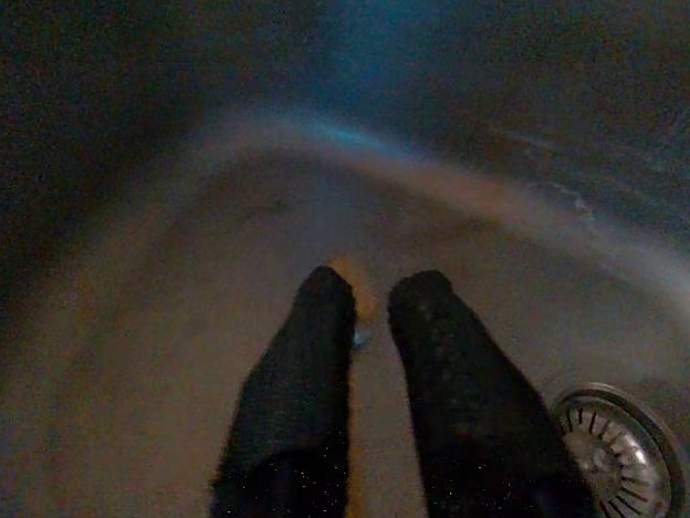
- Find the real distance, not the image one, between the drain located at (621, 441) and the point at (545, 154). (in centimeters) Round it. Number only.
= 18
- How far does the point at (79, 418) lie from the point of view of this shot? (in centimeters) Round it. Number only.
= 24
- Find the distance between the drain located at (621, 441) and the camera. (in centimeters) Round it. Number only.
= 26
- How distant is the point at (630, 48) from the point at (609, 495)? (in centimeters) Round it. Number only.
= 24
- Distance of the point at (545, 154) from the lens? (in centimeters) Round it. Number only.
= 30
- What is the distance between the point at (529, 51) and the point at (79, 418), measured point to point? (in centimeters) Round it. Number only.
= 32
